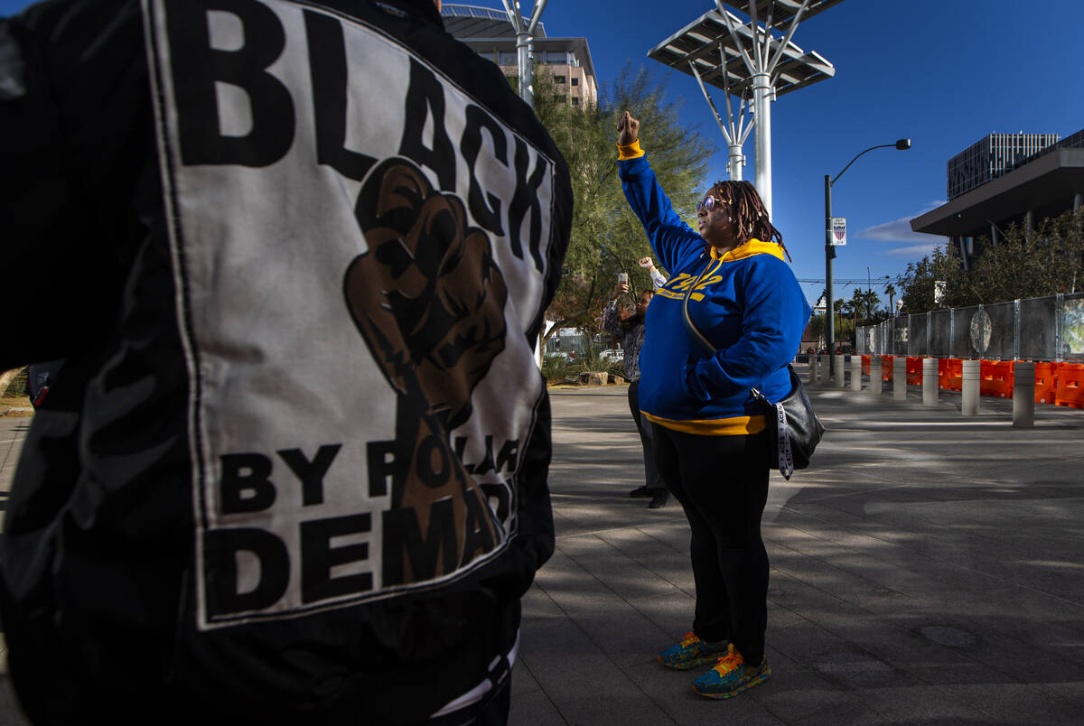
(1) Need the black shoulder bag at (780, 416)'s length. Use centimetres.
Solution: 66.4cm
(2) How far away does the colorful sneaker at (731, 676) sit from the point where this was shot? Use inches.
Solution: 128.2in
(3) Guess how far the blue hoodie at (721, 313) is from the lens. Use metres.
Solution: 3.186m
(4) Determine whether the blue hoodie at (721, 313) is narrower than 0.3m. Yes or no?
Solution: no
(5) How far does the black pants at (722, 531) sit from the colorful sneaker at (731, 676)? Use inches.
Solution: 19.4in
